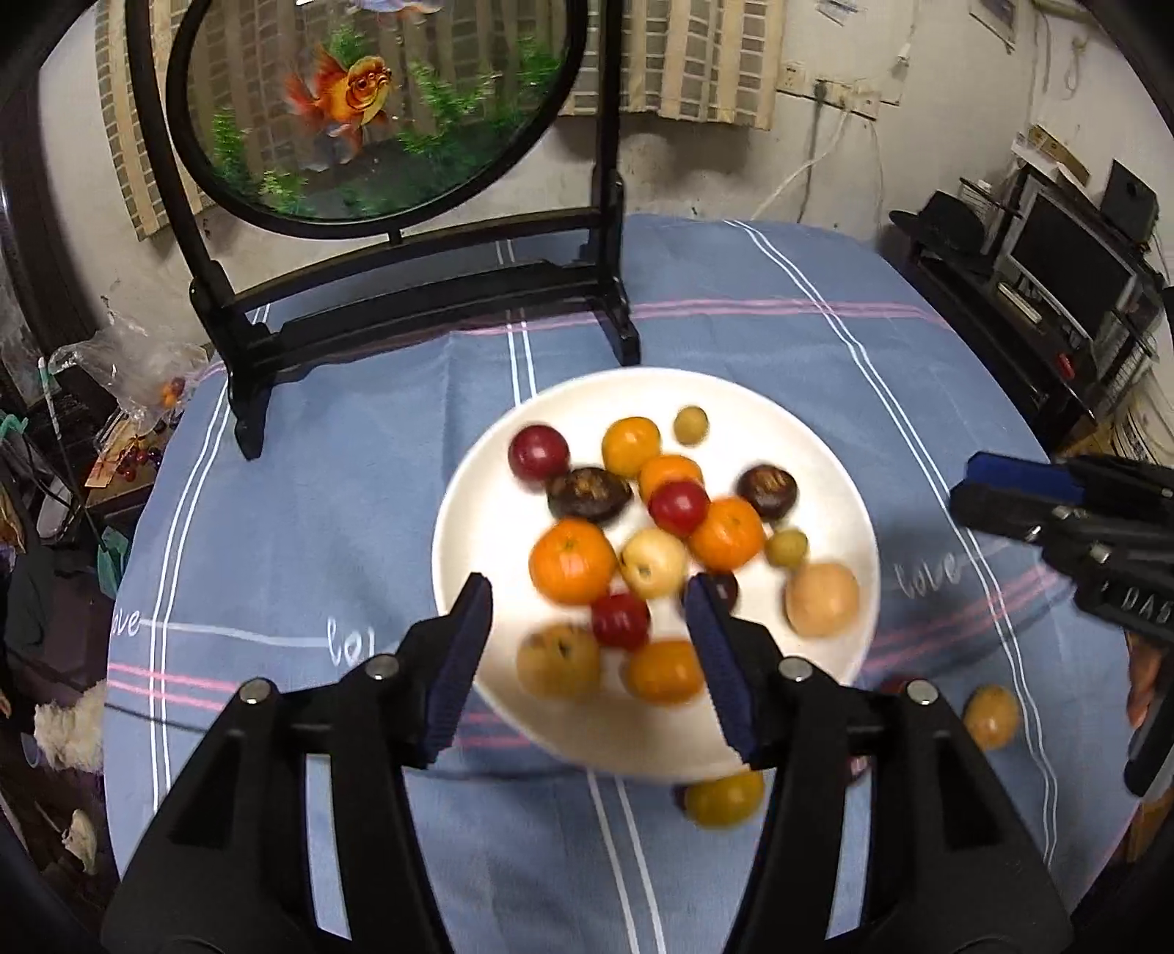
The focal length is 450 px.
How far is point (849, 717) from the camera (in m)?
0.06
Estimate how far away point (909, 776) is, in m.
0.04
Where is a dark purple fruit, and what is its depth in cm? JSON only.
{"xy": [772, 492], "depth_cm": 25.5}
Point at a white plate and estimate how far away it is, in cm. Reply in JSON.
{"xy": [491, 521], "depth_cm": 26.0}
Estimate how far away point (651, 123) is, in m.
0.75
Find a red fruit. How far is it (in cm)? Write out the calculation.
Position in the image: (621, 617)
Endpoints: (591, 621), (649, 621)
Size in pixels = 649 - 591 = 58 px
Real size ≈ 2.8 cm
Distance = focal length * real size / size in pixels = 450 * 2.8 / 58 = 21.7 cm
